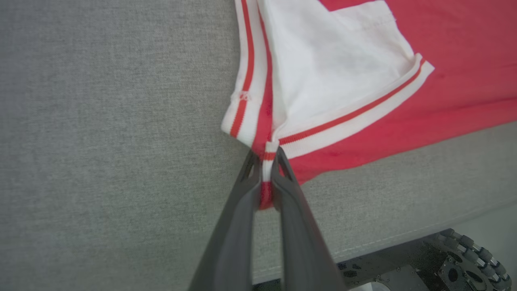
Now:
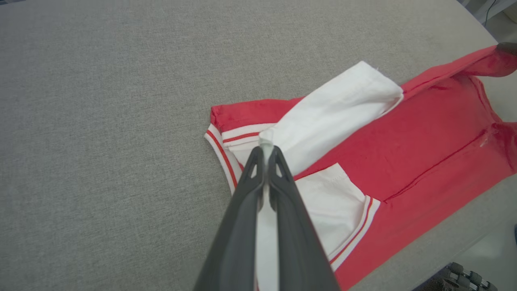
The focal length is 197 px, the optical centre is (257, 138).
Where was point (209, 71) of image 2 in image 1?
out of view
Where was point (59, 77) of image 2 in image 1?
out of view
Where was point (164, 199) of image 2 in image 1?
[156, 20]
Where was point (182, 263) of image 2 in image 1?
[166, 104]
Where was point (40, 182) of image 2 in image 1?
out of view
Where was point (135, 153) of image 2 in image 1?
out of view
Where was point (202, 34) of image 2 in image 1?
out of view
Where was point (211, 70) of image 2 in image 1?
out of view
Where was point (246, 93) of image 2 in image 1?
out of view
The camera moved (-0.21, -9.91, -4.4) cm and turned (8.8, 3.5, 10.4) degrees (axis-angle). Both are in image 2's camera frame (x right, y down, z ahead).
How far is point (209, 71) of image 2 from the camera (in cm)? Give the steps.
Same point in image 1: out of view, so can't triangulate
Depth by eye ≈ 22.9 cm
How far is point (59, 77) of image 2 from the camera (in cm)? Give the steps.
Same point in image 1: out of view, so can't triangulate
Depth by eye ≈ 20.0 cm
